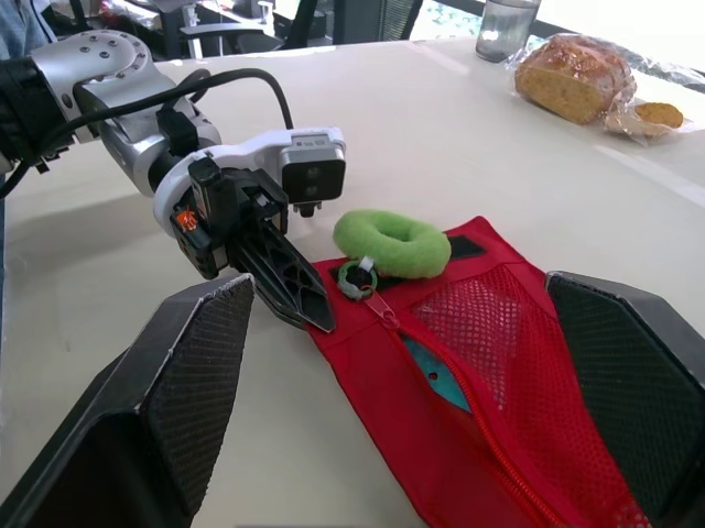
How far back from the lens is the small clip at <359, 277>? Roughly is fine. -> Roughly 26 cm.
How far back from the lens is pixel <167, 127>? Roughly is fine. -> Roughly 25 cm.
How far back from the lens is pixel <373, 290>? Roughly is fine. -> Roughly 26 cm.
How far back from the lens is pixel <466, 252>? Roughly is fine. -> Roughly 31 cm.
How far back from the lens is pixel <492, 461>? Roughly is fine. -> Roughly 20 cm.
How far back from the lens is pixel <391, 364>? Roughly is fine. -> Roughly 24 cm.
